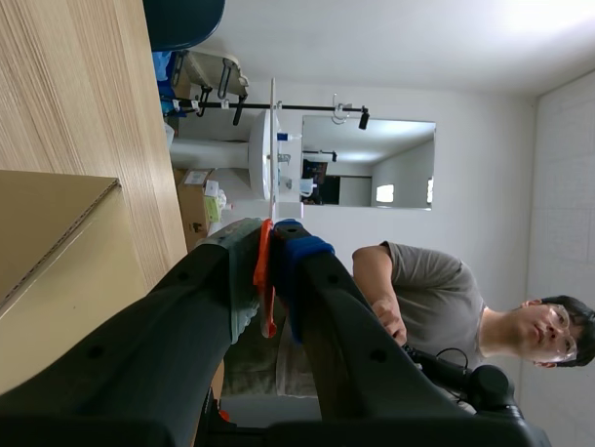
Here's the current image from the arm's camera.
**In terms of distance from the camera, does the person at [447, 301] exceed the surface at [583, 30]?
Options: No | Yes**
No

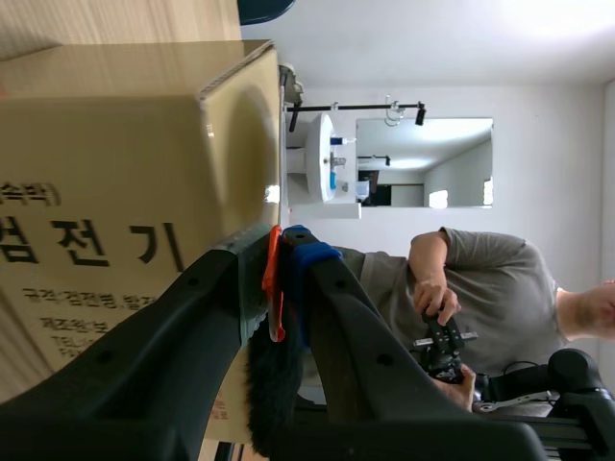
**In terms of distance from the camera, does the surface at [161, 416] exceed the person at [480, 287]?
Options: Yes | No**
No

